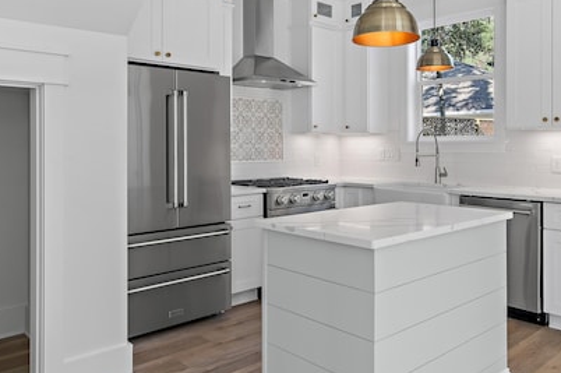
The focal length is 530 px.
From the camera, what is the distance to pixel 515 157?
14.2 feet

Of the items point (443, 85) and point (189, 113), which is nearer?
point (189, 113)

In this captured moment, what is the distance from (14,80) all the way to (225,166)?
166 cm

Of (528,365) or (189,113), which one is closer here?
(528,365)

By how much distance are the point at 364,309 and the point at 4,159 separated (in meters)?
2.76

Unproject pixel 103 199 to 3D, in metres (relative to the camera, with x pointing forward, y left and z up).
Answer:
(2.89, 0.93, -0.06)

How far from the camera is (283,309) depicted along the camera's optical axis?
7.95 ft

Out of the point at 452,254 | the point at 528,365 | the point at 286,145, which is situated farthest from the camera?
the point at 286,145

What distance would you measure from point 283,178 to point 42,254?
8.94 feet

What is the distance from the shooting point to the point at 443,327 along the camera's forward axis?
7.71 ft

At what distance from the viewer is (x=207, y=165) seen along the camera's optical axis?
3813mm

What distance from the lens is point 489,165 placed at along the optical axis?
4.49 meters

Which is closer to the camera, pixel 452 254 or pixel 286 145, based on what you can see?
pixel 452 254

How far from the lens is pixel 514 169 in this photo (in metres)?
4.33

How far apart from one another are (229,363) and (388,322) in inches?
55.8

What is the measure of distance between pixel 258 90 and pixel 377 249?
3.32 m

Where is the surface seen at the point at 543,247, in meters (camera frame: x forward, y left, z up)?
(3.63, -1.81, -0.42)

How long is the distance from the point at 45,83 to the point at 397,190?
2.86m

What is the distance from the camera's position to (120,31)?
2.82m

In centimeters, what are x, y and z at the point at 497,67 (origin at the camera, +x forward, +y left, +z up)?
(437, -183, 100)

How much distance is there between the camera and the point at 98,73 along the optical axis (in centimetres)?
280

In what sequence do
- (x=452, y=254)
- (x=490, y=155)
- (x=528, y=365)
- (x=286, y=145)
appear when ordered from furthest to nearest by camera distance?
(x=286, y=145), (x=490, y=155), (x=528, y=365), (x=452, y=254)

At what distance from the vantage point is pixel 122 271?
2993 mm
